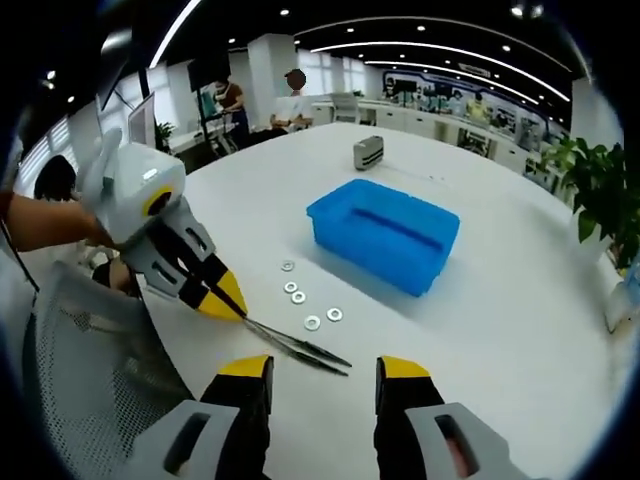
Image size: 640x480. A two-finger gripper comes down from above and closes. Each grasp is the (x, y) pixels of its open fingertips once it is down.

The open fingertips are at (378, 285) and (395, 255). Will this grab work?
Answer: Yes

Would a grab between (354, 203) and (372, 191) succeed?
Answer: No

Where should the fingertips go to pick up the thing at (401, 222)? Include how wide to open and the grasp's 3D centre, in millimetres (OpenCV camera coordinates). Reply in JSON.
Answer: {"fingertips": [[419, 254], [462, 272]], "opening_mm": 56, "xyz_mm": [135, 10, 213]}

